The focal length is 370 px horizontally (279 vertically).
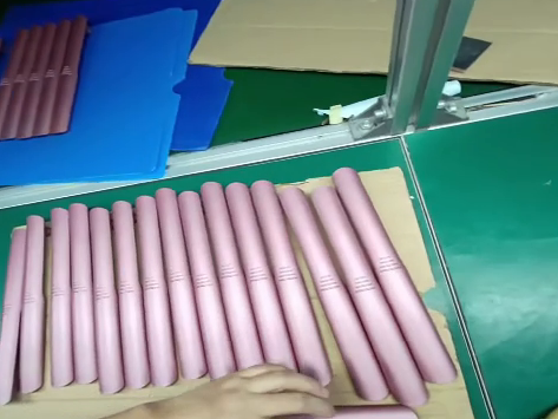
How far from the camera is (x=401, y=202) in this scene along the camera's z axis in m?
0.378

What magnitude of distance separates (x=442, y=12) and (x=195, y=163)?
0.300 metres

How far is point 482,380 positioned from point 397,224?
19.2 cm

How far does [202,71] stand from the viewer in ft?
1.755

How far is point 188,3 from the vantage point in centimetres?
59.7

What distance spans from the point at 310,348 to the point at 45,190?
0.432 m

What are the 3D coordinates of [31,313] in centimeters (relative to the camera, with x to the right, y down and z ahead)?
(-29.5, 16.4, 40.7)

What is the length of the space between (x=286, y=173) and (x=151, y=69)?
11.82 inches

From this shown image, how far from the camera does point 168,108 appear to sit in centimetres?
51.5

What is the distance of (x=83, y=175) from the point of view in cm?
49.4

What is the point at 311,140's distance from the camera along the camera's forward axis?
1.490ft

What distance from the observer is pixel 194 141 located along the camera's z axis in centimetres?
48.3

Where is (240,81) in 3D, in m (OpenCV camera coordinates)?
(-0.054, -0.219, 0.522)

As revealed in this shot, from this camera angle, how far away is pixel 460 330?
32.2cm

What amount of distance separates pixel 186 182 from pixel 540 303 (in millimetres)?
386

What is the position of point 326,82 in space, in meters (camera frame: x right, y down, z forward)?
(0.055, -0.200, 0.488)

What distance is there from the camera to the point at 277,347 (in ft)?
1.104
